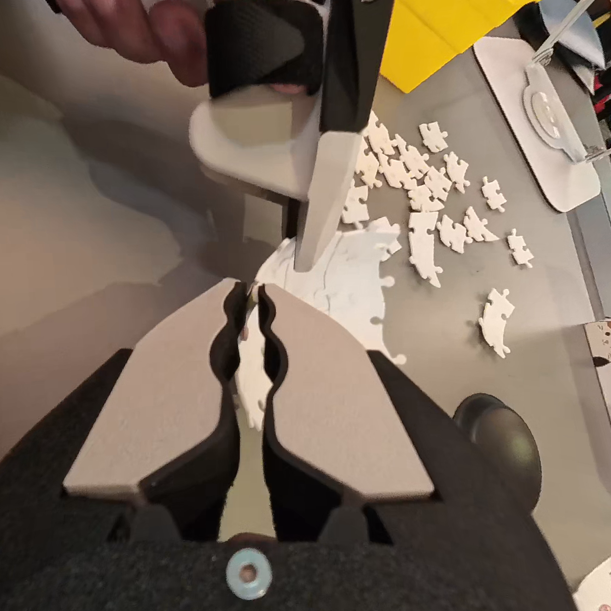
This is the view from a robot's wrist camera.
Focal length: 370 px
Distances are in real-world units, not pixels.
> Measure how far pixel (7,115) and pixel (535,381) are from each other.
41.2 cm.
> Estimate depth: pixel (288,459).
6.8 cm.
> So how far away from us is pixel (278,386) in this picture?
8.5 cm.
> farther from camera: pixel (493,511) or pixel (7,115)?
Pixel (7,115).
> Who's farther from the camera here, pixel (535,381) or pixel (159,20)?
Pixel (535,381).
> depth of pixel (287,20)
11.3 cm.
